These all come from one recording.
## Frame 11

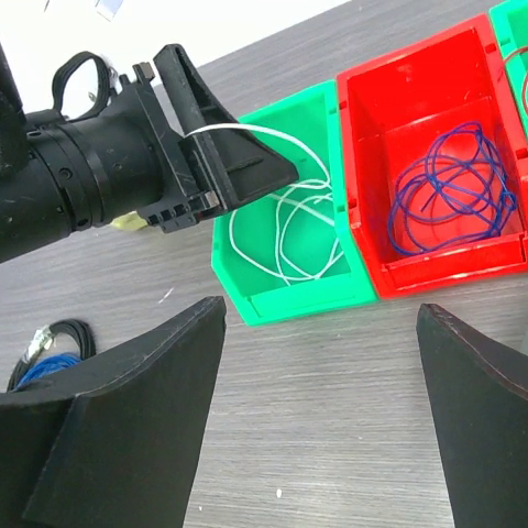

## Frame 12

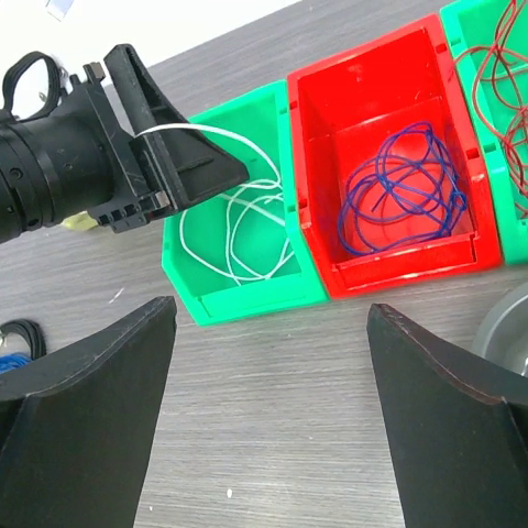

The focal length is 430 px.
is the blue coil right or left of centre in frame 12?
right
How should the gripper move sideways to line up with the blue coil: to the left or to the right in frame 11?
right
